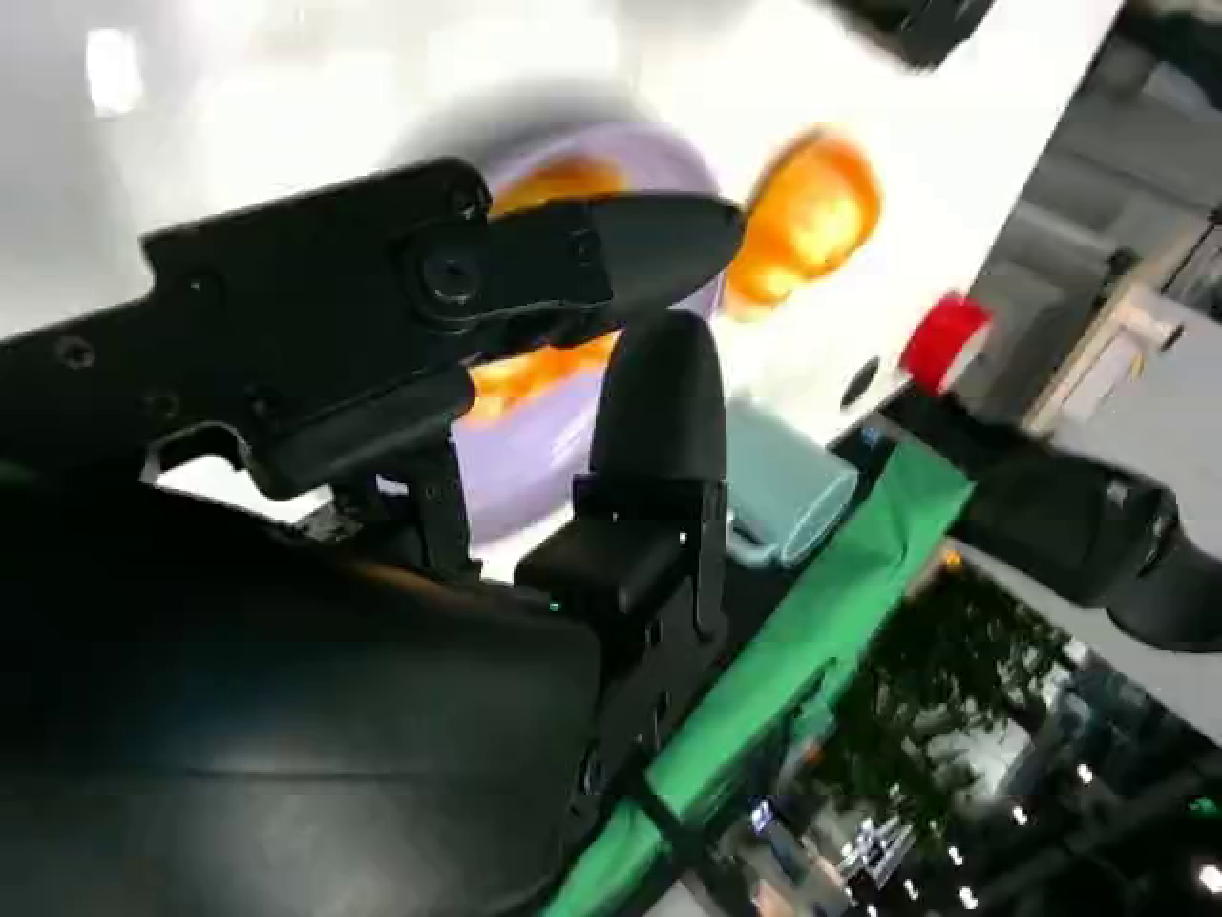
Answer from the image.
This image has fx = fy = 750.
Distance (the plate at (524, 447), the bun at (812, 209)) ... 7.2 inches
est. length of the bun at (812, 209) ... 4.0 inches
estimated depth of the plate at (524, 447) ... 13.9 inches
